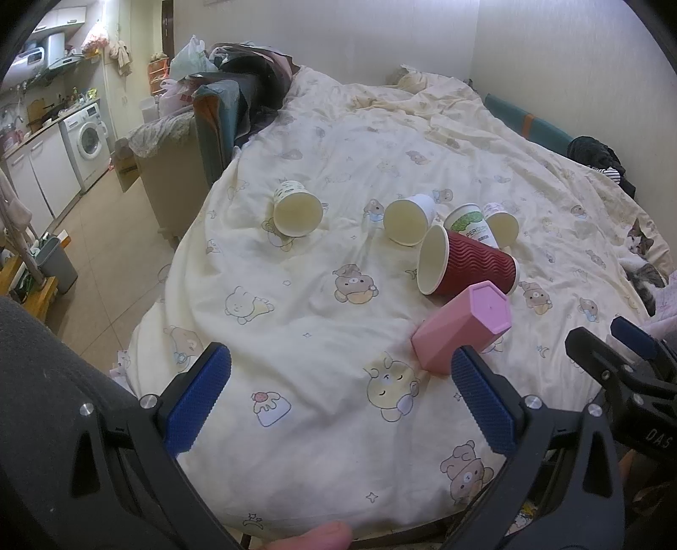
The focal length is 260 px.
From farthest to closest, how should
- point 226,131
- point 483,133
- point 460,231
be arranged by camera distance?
point 483,133
point 226,131
point 460,231

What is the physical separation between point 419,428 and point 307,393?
0.11m

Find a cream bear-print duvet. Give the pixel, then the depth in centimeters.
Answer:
(338,296), 30.4 centimeters

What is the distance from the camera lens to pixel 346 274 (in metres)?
0.33

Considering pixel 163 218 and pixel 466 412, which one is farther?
pixel 163 218

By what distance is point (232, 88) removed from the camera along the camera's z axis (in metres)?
0.50

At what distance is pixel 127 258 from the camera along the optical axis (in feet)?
3.25

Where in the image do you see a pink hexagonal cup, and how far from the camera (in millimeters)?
[460,328], 193 millimeters

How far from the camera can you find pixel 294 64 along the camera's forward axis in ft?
3.35

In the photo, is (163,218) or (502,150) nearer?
(502,150)

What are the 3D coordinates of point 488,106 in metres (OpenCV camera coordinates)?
(0.951, -1.062, 1.227)

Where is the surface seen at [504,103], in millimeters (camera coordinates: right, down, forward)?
(998, -1023, 1103)

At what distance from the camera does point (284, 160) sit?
0.47 metres

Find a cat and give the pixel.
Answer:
[643, 258]

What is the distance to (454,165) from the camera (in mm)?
597

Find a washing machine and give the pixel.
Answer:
[88, 140]

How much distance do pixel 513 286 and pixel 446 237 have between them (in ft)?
0.42

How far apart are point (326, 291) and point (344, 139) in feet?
1.64

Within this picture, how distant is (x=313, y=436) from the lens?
170mm

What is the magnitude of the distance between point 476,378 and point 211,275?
263 millimetres

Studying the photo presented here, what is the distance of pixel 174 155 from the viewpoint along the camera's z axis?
2.166 feet

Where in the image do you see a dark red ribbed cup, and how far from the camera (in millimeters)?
[465, 266], 271 millimeters
